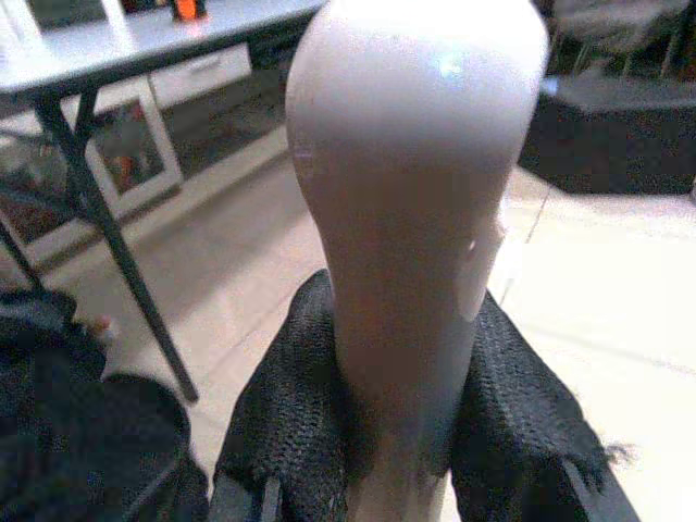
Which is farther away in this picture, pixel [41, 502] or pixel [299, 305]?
Pixel [41, 502]
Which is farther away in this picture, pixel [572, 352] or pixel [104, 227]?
Pixel [572, 352]
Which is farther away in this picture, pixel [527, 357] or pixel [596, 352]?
Pixel [596, 352]
